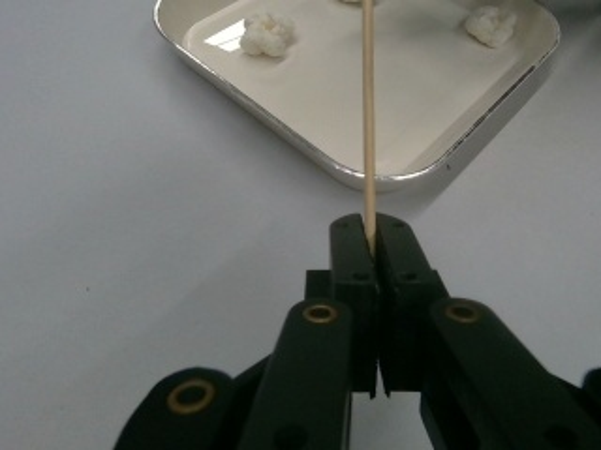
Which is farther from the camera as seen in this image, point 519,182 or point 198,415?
point 519,182

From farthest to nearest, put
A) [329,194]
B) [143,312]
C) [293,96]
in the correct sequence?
[293,96] → [329,194] → [143,312]

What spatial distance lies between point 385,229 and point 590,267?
10.5cm

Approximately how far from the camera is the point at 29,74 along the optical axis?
0.623 ft

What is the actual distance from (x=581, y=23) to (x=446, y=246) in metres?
0.175

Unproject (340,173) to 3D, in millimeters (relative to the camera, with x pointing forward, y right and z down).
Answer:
(146, 15, -19)

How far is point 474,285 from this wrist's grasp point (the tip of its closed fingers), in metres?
0.056

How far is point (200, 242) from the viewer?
149 millimetres

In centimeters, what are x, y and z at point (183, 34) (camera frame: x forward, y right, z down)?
(19.9, -5.6, -9.2)

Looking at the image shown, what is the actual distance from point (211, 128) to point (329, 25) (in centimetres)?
8.7

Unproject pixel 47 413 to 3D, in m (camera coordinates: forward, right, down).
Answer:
(0.121, -0.073, 0.055)

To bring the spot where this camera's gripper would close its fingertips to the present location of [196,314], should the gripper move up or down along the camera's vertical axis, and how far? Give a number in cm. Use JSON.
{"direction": "down", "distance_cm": 2.2}

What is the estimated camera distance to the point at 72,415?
0.121 meters

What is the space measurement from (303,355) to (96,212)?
0.123 m

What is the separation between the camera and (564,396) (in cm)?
5.0

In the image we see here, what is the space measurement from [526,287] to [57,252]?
0.547ft

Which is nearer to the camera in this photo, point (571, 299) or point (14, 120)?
point (571, 299)

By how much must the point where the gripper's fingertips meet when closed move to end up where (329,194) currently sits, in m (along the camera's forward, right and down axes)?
(0.047, -0.004, -0.020)

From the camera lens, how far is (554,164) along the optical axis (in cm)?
17.0

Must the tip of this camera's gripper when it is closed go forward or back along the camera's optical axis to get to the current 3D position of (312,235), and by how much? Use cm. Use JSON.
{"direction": "forward", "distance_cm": 3.8}

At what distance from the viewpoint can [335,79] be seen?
189 millimetres

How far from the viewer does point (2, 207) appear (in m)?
0.155

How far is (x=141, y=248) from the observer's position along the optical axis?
0.147 metres

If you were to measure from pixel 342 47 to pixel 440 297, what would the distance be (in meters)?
0.162

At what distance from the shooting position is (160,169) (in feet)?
0.540

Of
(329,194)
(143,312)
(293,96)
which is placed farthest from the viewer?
(293,96)
